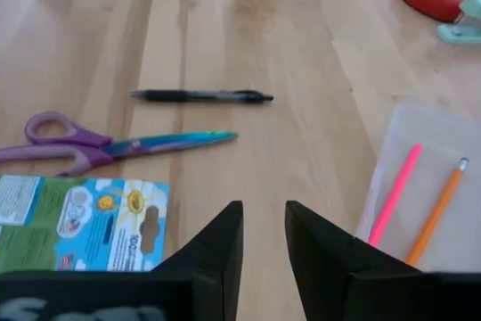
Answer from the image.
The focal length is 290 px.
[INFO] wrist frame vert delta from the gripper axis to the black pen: Up: 16 millimeters
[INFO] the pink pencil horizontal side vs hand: Right
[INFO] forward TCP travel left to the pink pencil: 131 millimeters
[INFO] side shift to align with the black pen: Left: 45 millimeters
